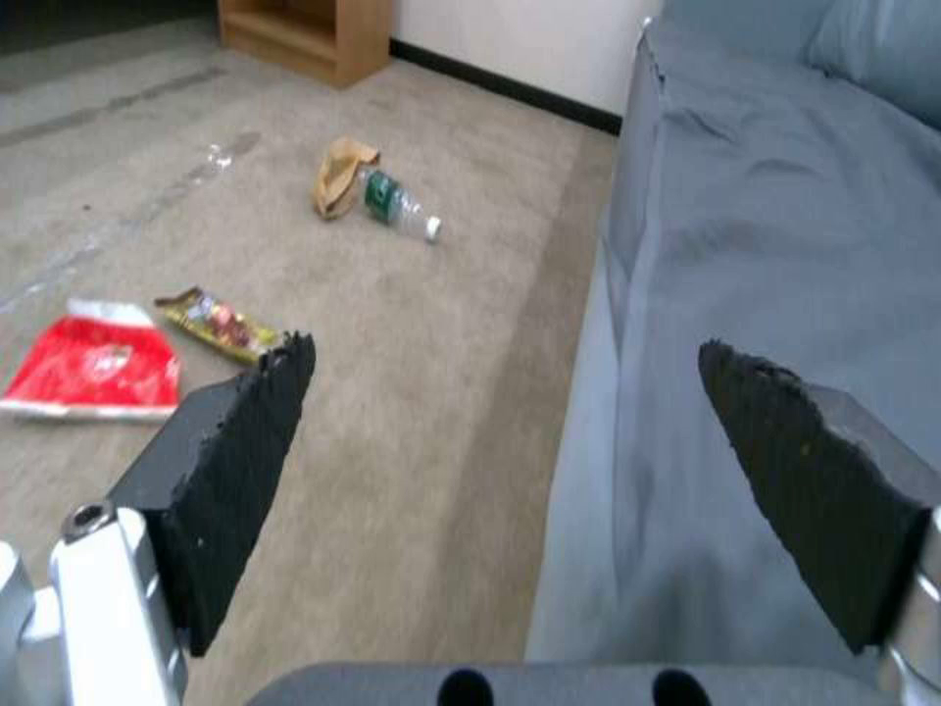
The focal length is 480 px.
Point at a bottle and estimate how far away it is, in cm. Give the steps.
Pixel: (390, 204)
Edges: (357, 179), (437, 235)
Size in the image = sqrt((437 - 357)**2 + (235 - 179)**2) = 98 px
Real size ~ 17.7 cm
Depth = focal length * real size / size in the image = 480 * 17.7 / 98 = 86.7 cm
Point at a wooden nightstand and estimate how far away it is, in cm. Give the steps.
Pixel: (334, 40)
Edges: (222, 43), (388, 43)
Size in the image = 388 - 222 = 166 px
Real size ~ 49.8 cm
Depth = focal length * real size / size in the image = 480 * 49.8 / 166 = 144.0 cm
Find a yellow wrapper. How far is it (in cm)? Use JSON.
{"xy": [207, 317], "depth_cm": 65.4}
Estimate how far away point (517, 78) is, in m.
1.585
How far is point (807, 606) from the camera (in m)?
0.161
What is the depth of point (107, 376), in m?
0.537
